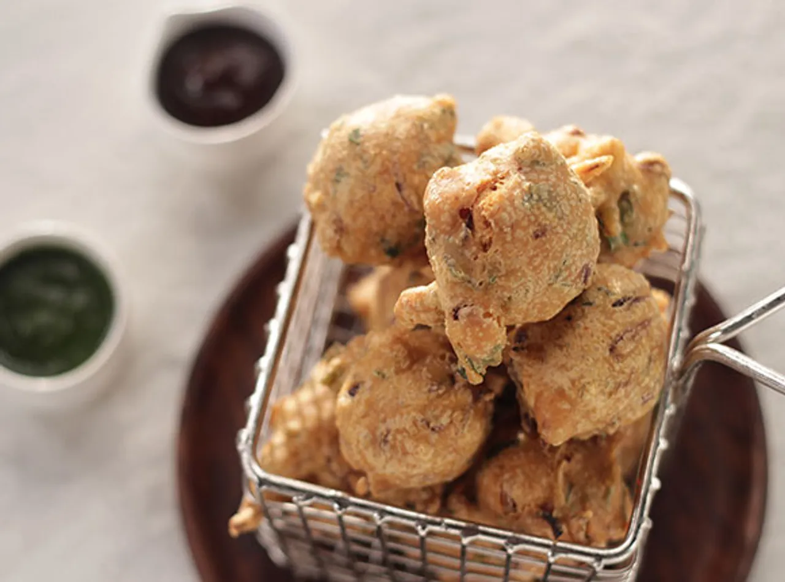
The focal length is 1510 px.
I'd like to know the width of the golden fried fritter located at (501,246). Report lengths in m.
About 0.040 m, judging by the image.

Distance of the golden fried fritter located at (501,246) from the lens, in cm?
The camera is 34.4 cm from the golden fried fritter located at (501,246).

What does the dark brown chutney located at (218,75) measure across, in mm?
About 47 mm, judging by the image.

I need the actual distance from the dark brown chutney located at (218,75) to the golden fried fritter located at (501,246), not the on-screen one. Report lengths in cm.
approx 22.9 cm

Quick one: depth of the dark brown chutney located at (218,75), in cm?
I'd estimate 54.5 cm.

